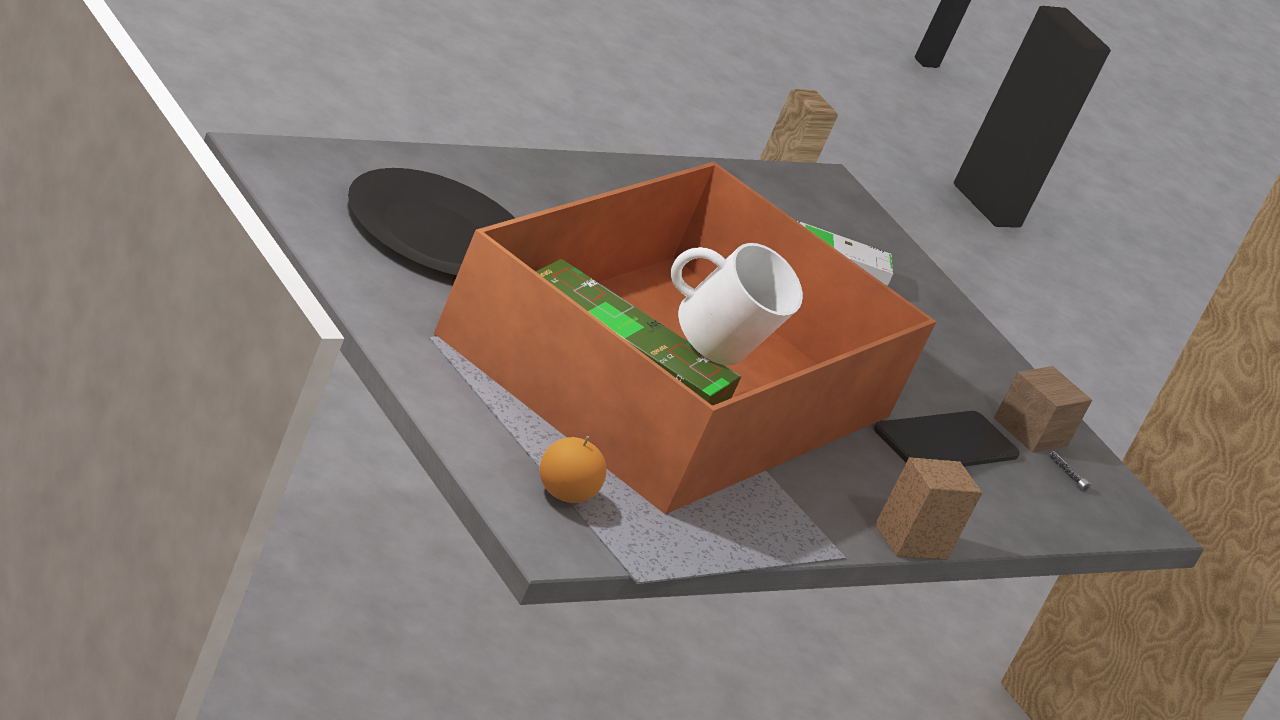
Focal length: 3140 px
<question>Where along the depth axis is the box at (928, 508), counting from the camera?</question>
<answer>The estimated depth of the box at (928, 508) from the camera is 295 centimetres.</answer>
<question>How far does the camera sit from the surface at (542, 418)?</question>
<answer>Measured from the camera, the surface at (542, 418) is 294 centimetres away.</answer>
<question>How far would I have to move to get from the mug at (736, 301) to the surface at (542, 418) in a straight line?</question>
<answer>distance from the mug at (736, 301) to the surface at (542, 418) is roughly 21 centimetres</answer>
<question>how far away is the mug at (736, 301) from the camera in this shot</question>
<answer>From the viewpoint of this photo, the mug at (736, 301) is 294 centimetres away.</answer>
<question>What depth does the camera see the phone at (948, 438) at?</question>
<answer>By my estimate, the phone at (948, 438) is 319 centimetres from the camera.</answer>
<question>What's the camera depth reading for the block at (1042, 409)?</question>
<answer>The range from the camera to the block at (1042, 409) is 324 centimetres.</answer>
